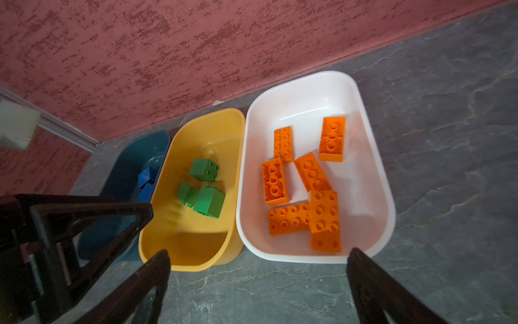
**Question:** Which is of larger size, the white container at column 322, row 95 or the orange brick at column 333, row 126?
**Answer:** The white container

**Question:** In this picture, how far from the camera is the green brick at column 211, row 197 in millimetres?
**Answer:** ~292 millimetres

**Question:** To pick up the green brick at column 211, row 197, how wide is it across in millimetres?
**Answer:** ~43 millimetres

